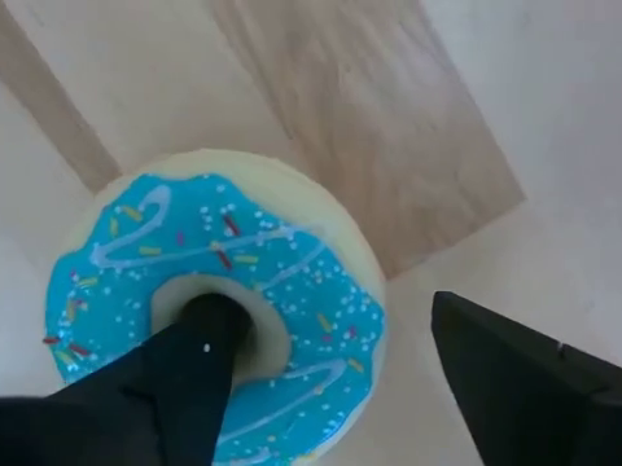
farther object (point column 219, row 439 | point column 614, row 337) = Point column 614, row 337
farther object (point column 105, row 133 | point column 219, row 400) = Point column 105, row 133
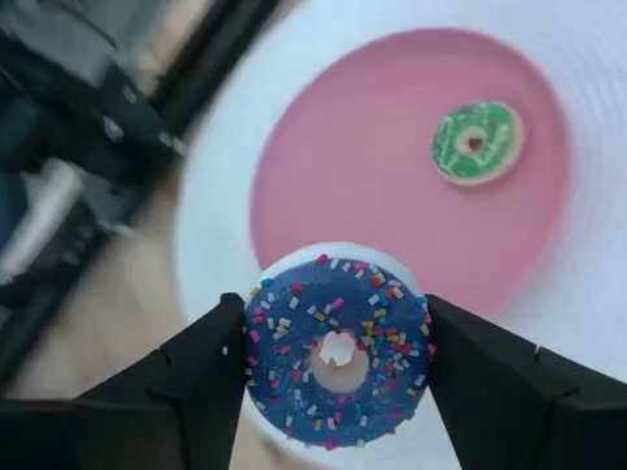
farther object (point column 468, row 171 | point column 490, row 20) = Point column 490, row 20
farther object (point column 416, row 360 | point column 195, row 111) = Point column 195, row 111
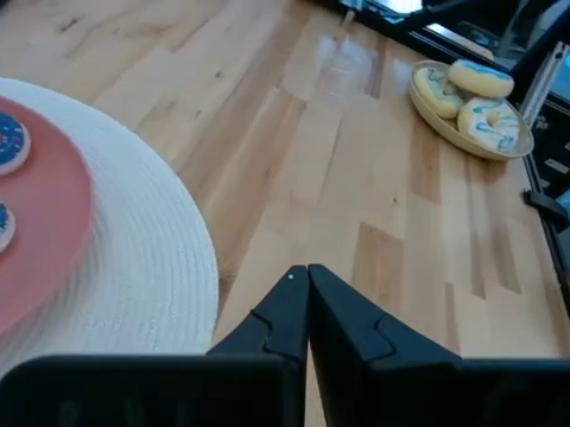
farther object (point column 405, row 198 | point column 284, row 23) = Point column 284, row 23
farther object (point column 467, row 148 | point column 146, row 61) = Point column 467, row 148
